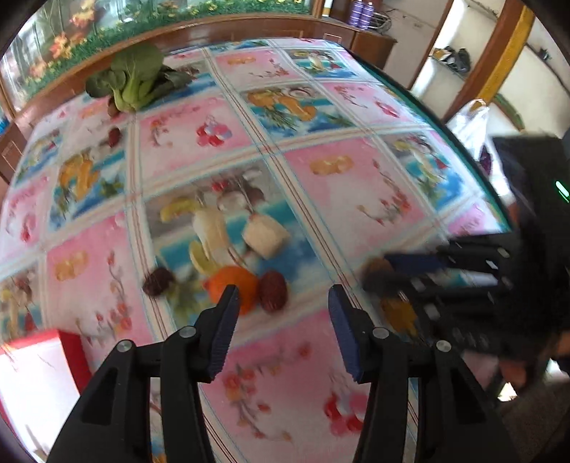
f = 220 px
- Work out how far point (275, 195) is from the camera's viewpoint. Use cm.
- 19.7 centimetres.
- Work out how far point (152, 206) is from the camera's viewpoint. Use cm.
- 17.7 centimetres.
- Work out how far point (382, 73) is from the camera's viewpoint. Use cm.
- 38.8 centimetres.
- Work out how far point (162, 191) is from the camera's viewpoint. Use cm.
- 18.5 centimetres.
- Work out how far point (398, 168) is from the camera's viewpoint. Use cm.
- 24.2 centimetres.
- Work out how far point (276, 376) is from the camera's viewpoint. Use cm.
- 13.3 centimetres.
- How far apart are point (152, 206) and point (275, 195) in real space, point to point (cm)?
- 11.5 centimetres.
- Estimate how far from the lens point (386, 211) is. Use cm.
- 20.8 centimetres.
